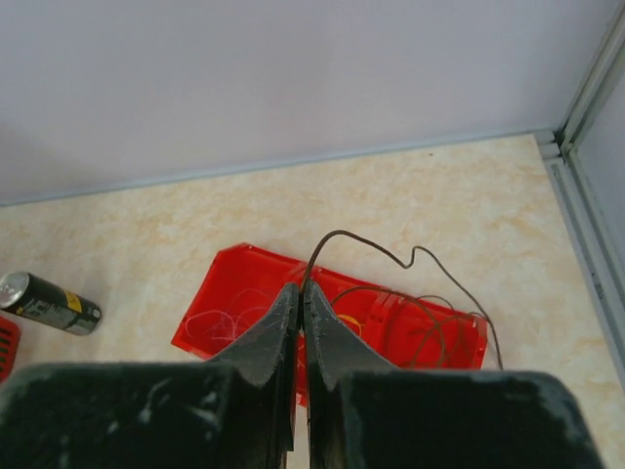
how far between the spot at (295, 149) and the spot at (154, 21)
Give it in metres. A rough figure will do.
That's roughly 0.29 metres.

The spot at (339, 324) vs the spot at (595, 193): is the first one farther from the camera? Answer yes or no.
no

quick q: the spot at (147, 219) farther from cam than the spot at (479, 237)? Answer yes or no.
yes

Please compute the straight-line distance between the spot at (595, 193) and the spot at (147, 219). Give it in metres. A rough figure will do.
It comes to 0.75 metres.

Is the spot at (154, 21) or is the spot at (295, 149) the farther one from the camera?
The spot at (295, 149).

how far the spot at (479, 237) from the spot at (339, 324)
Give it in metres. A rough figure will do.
roughly 0.51 metres

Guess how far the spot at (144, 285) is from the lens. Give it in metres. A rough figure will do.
About 0.64 metres.

